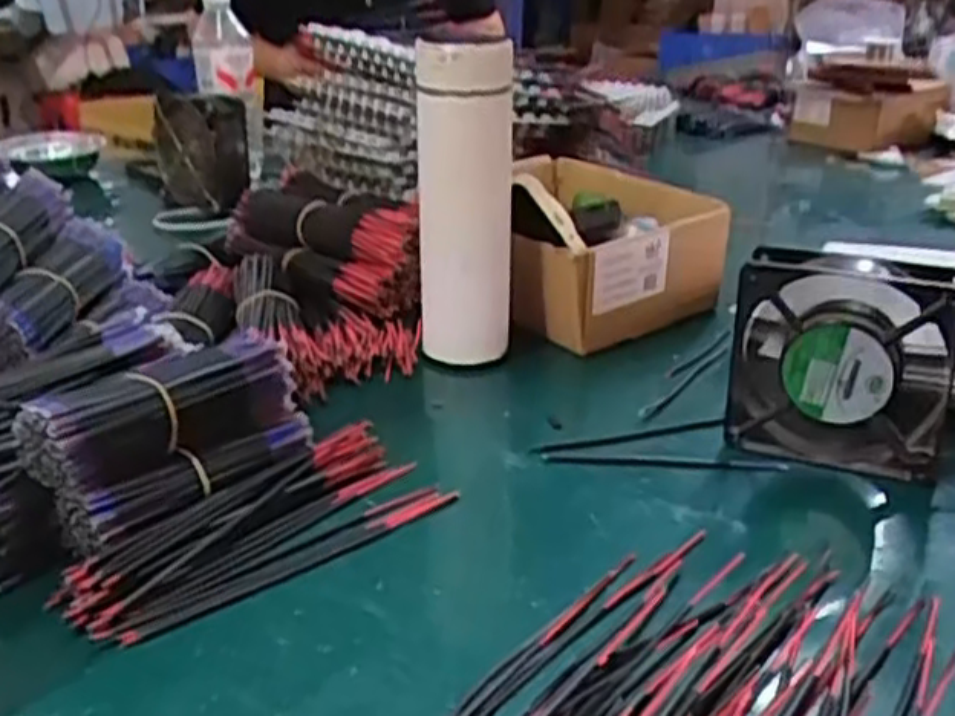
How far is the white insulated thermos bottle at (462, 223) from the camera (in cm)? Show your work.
Edge pixels: (462, 43), (462, 366)
Physical size ≈ 22.6 cm
Apparent size = 366 - 43 = 323 px
Focal length ≈ 990 px
Distance = focal length · physical size / apparent size = 990 · 22.6 / 323 = 69.3 cm
